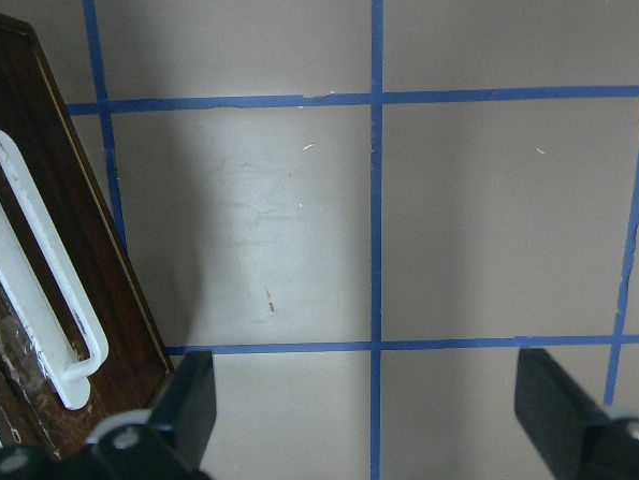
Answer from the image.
the surface at 618,389 farther than the surface at 510,85 by: 3.0 inches
the surface at 527,274 range from camera: 18.5 inches
range delta the surface at 349,297 minus the surface at 563,376: 14.1 inches
depth to the surface at 147,57: 16.7 inches
sensor-to-surface at 114,37 distance: 16.5 inches
dist the surface at 147,57 to the surface at 349,297: 10.9 inches
